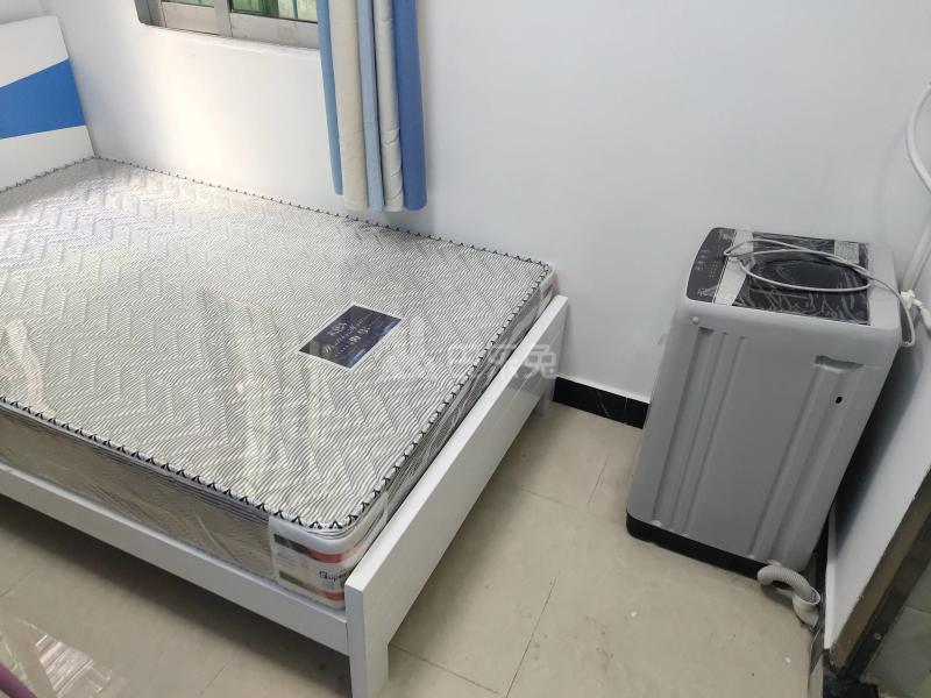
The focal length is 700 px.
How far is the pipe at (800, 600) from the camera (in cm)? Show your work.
Edge pixels: (760, 568), (818, 621)
Actual span ≈ 19.6 cm
Span in the image = sqrt((818 - 760)^2 + (621 - 568)^2) = 79 px
Depth = focal length * actual span / span in the image = 700 * 19.6 / 79 = 173.7 cm
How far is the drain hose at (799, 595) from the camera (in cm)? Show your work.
Edge pixels: (761, 568), (819, 620)
Actual span ≈ 19.5 cm
Span in the image = sqrt((819 - 761)^2 + (620 - 568)^2) = 78 px
Depth = focal length * actual span / span in the image = 700 * 19.5 / 78 = 175.0 cm
